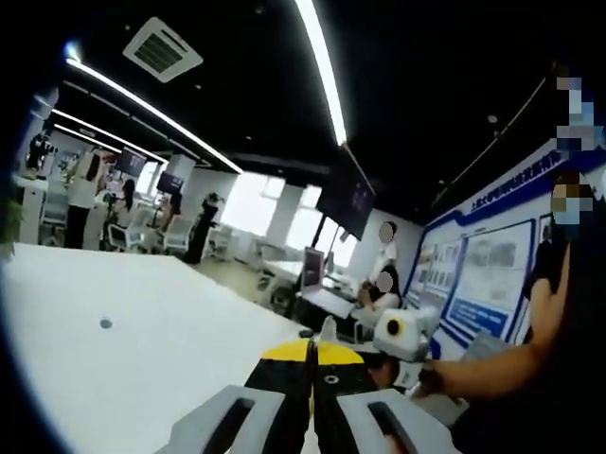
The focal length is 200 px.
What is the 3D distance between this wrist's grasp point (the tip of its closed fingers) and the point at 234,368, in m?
0.431

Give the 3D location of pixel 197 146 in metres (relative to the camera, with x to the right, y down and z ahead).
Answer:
(-3.089, -2.661, 4.210)

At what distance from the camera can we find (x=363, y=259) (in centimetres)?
440.8

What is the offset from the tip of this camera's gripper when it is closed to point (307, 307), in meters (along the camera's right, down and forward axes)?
(-0.026, 0.246, 0.805)

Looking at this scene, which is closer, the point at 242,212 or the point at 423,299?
the point at 423,299

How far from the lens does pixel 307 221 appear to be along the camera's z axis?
15.744 ft

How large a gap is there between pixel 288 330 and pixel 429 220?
4.374 metres

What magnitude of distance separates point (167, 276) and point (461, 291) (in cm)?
258.5

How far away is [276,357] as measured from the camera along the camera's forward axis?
0.273 ft

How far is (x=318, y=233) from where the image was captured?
1.105 metres

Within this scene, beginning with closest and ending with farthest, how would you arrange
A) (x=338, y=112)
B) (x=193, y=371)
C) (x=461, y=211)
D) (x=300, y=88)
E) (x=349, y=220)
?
(x=193, y=371) < (x=349, y=220) < (x=338, y=112) < (x=300, y=88) < (x=461, y=211)

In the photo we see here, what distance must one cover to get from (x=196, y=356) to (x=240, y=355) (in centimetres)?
13.3

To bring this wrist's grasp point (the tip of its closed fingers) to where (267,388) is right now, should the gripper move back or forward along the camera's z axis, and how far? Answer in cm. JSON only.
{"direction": "back", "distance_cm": 6.6}

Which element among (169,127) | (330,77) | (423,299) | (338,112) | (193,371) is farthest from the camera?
(169,127)

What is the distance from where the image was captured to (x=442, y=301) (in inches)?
84.61

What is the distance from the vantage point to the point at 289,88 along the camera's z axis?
1.966 meters

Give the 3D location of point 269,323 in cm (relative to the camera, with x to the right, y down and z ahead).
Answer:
(-18.0, 31.7, 76.8)

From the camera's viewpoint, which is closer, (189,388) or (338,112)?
(189,388)

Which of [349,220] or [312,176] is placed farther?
[312,176]

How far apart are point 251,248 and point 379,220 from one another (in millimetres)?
3146

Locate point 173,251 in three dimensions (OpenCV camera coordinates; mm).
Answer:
(-2273, 85, 2697)

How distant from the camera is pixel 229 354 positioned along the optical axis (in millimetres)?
459

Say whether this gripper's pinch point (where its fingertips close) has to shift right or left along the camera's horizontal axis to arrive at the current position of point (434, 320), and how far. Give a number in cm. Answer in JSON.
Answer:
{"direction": "right", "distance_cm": 16.4}

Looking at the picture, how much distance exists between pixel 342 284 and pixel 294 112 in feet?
8.185

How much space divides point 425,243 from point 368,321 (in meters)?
2.952

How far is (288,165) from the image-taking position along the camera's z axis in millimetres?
4256

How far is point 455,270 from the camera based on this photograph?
2084 mm
